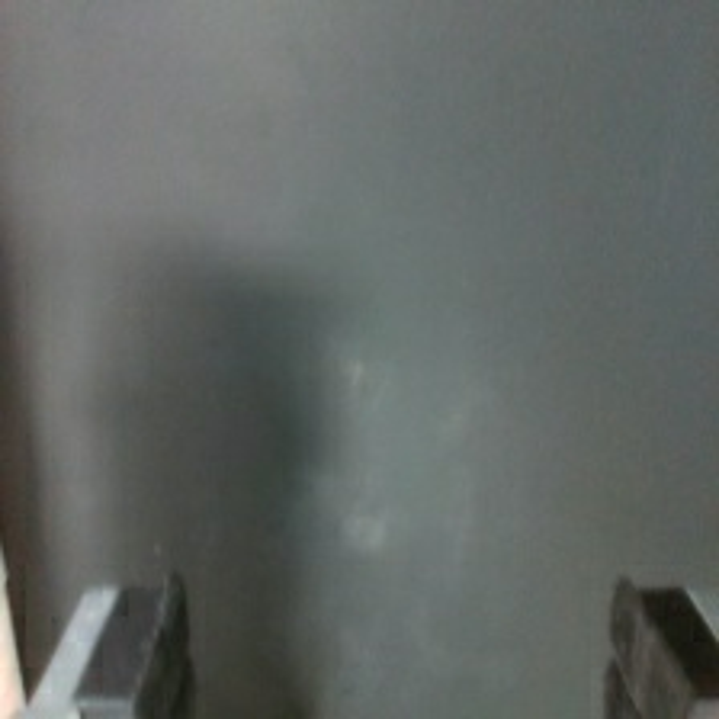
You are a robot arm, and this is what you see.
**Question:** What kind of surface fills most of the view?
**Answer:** A plain grey surface

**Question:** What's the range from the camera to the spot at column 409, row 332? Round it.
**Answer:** roughly 0.16 meters

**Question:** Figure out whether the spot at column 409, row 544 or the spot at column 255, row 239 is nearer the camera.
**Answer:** the spot at column 255, row 239

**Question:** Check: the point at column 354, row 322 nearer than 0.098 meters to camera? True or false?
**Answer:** false

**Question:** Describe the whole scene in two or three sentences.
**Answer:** A plain, blurry grey surface fills most of the view, with a darker shadow on the left and a few faint pale marks near the middle. The tips of two gripper fingers show at the bottom left and bottom right. No separate object can be made out between them.

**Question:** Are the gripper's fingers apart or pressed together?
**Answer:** Apart

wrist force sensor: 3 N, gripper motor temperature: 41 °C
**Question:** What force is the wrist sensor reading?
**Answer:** 3 N

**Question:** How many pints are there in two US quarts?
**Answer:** 4 pints

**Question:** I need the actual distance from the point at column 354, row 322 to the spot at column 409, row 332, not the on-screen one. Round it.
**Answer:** roughly 0.02 meters

